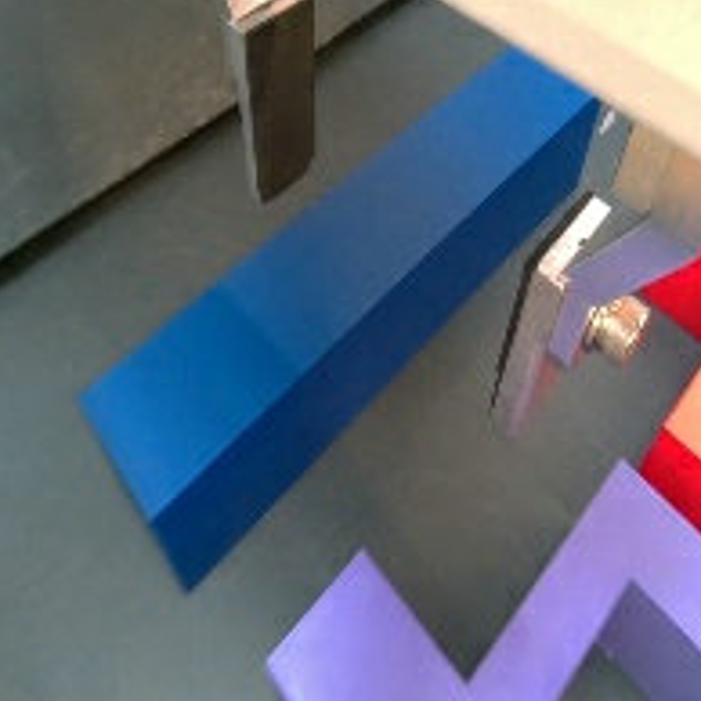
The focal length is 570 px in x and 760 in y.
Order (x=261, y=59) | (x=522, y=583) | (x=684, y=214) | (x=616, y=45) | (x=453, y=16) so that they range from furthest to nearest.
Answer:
(x=453, y=16), (x=522, y=583), (x=261, y=59), (x=684, y=214), (x=616, y=45)

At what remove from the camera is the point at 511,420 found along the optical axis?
0.471ft

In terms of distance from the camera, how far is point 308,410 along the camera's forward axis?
0.535 feet

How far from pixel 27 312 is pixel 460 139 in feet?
0.544

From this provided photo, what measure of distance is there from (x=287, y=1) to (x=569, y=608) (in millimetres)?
126

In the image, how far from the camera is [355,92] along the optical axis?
278mm

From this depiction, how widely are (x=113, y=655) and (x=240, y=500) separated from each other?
0.153ft

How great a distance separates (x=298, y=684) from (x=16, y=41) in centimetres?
20.2

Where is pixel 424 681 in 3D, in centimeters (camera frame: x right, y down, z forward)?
(1.6, 5.4, 12.0)

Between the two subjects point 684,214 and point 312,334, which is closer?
point 684,214

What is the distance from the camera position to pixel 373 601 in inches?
5.07

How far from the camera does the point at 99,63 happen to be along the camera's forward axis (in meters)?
0.228

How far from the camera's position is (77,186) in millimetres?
224

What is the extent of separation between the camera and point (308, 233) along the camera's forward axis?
0.583ft

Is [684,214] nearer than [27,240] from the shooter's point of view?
Yes

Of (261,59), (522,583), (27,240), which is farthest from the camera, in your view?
(27,240)

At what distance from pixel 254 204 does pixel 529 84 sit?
114 mm

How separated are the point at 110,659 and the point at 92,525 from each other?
33mm

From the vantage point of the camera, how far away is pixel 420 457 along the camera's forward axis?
0.597 ft

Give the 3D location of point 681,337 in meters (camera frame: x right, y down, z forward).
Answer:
(0.121, -0.003, 0.205)

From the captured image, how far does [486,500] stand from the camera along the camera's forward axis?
17.5 centimetres

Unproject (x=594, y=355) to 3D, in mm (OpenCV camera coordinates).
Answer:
(87, 2, 201)
